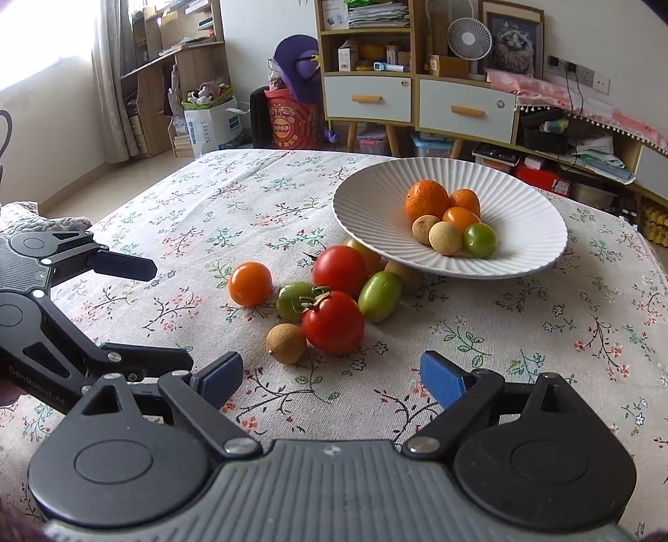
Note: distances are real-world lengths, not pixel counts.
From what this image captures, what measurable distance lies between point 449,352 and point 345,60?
125.0cm

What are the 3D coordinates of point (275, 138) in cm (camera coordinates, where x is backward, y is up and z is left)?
(-140.1, 71.7, 27.3)

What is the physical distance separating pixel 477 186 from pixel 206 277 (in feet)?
0.943

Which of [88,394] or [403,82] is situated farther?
[403,82]

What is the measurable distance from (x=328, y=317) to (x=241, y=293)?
72mm

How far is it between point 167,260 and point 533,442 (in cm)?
31.5

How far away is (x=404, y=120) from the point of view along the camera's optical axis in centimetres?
106.3

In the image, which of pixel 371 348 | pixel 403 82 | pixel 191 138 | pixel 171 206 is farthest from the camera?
pixel 191 138

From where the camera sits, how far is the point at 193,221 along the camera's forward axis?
0.335 metres

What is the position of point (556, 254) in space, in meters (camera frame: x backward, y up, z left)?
(-0.180, 0.020, -0.162)

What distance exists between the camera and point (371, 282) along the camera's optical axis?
0.202 metres

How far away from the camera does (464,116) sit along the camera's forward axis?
37.06 inches

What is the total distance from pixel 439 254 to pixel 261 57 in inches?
67.54

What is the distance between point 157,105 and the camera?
1.711 metres

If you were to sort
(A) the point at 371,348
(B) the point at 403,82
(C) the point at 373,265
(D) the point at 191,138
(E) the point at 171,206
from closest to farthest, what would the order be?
(A) the point at 371,348
(C) the point at 373,265
(E) the point at 171,206
(B) the point at 403,82
(D) the point at 191,138

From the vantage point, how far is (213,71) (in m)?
1.494

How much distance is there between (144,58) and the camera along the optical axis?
5.331 ft

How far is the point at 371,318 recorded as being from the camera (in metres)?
0.200

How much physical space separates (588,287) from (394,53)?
1240 millimetres

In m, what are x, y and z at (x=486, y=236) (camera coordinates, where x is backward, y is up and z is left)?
(-0.211, 0.035, -0.116)

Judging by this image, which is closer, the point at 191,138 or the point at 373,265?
the point at 373,265

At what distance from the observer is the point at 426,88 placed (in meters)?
0.935
